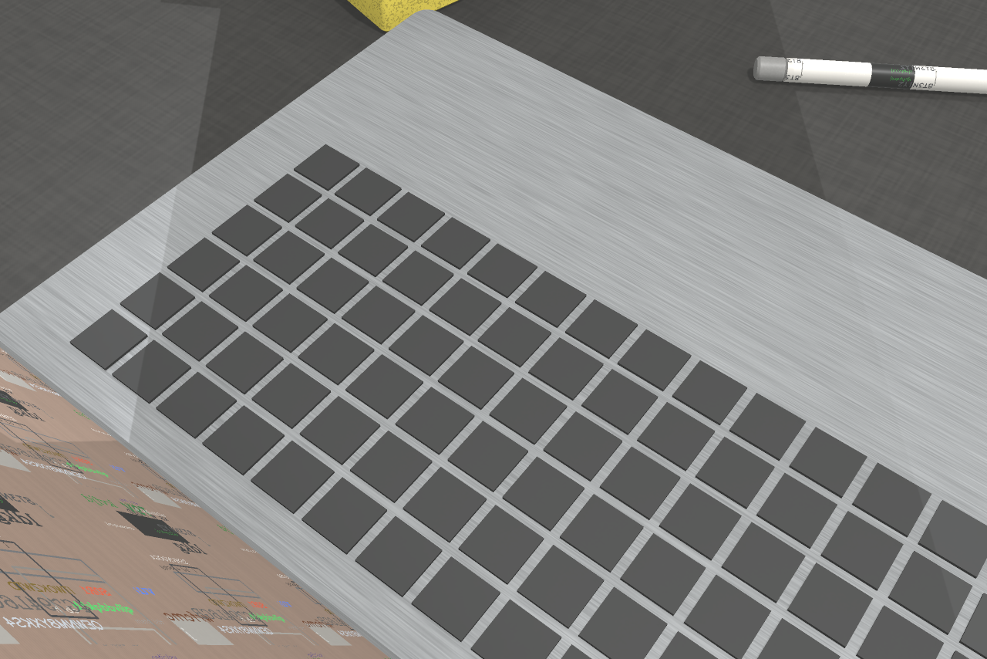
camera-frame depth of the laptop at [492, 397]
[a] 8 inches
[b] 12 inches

[b]

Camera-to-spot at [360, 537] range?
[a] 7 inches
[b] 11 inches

[b]

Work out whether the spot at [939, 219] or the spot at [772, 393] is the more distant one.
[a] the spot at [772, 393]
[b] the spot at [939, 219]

[b]

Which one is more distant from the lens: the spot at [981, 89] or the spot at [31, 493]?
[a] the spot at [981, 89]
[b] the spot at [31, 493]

[a]

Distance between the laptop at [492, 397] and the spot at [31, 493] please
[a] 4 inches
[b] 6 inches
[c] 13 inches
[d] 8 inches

[b]

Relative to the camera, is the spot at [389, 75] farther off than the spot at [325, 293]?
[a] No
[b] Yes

[b]

